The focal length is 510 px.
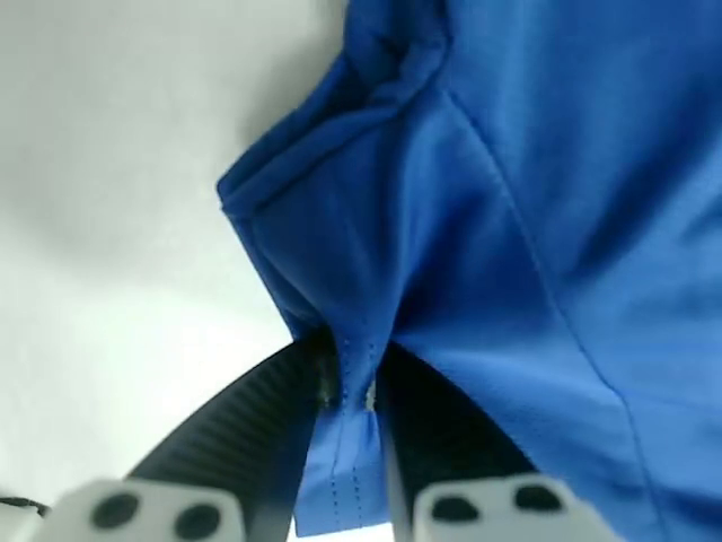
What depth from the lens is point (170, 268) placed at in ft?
0.358

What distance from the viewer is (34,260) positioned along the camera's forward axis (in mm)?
114

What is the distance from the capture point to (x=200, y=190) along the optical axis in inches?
3.81

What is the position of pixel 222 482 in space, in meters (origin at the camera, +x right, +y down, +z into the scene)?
(-0.024, 0.034, 0.082)

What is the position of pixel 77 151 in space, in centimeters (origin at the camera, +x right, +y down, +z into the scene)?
(-5.5, -2.2, 9.6)

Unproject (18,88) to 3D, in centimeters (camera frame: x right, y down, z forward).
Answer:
(-6.3, -3.3, 9.1)

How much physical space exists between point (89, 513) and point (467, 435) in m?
0.061

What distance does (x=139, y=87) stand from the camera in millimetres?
87

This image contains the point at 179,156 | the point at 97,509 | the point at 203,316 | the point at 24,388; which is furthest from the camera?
the point at 24,388

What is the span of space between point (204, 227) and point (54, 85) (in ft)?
0.114

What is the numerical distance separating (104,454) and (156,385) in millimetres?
42

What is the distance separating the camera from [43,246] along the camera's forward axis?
4.37 inches

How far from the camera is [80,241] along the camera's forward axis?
10.8cm

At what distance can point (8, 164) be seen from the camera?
3.93 inches

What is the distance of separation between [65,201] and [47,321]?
0.039 metres

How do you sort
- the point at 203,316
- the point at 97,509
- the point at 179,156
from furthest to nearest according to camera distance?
the point at 203,316 > the point at 179,156 > the point at 97,509

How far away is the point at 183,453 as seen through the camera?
0.087 meters

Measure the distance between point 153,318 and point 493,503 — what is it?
0.277 ft

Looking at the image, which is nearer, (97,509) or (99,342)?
(97,509)

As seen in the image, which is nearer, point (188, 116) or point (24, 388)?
point (188, 116)

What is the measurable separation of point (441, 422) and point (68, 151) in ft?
0.285

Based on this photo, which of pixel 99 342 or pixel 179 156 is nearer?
pixel 179 156

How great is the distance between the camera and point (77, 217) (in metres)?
0.105
